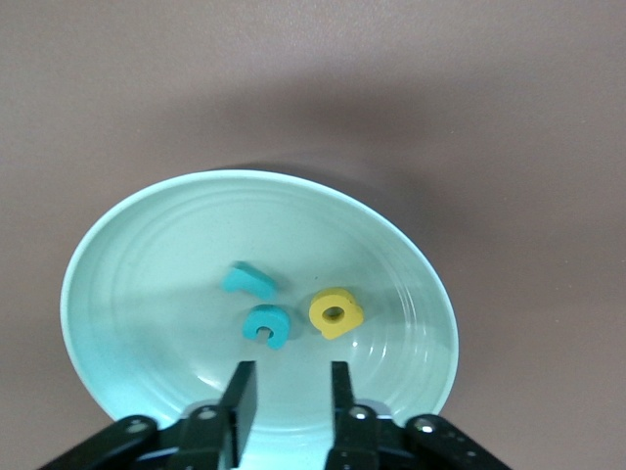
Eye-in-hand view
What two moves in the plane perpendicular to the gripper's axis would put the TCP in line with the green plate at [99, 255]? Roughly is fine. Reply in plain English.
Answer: To line the gripper up with the green plate at [99, 255] in its own frame, it should move 4 in to the left and 2 in up.
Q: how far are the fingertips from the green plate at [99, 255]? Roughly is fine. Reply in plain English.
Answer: From the end effector fingertips to the green plate at [99, 255] it is 4 in.
